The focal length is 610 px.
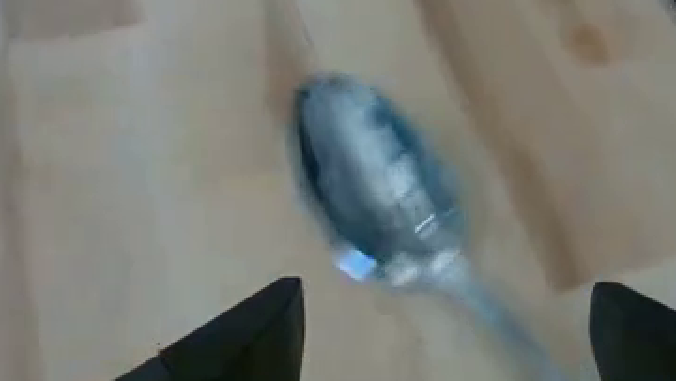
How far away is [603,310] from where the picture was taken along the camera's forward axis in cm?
9.7

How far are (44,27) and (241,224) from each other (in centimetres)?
9.2

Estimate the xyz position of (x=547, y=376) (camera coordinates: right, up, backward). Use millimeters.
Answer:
(51, -46, -143)

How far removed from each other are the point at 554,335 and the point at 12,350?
128 millimetres

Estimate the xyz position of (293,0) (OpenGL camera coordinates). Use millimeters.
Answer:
(-14, 62, -205)

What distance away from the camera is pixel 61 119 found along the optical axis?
0.177 metres

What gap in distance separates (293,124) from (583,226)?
8.6cm

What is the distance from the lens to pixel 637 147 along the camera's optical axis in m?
0.179

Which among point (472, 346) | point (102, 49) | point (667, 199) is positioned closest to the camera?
point (472, 346)

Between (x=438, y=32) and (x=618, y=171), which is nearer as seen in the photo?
(x=618, y=171)

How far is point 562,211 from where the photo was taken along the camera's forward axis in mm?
167

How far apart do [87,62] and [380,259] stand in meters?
0.106

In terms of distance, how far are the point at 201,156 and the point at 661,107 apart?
0.144 meters

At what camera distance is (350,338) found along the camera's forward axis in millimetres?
147

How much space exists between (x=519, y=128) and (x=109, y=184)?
117 millimetres

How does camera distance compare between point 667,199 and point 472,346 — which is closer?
point 472,346

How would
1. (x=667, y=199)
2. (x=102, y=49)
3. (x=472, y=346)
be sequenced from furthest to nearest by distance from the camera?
(x=102, y=49) → (x=667, y=199) → (x=472, y=346)

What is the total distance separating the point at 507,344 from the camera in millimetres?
147

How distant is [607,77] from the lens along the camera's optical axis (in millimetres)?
194

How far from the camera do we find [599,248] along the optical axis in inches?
6.34

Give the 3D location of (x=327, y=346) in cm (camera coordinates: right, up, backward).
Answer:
(-0.2, -3.7, -14.6)

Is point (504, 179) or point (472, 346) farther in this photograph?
point (504, 179)

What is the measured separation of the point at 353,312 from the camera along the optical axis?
15.0 cm
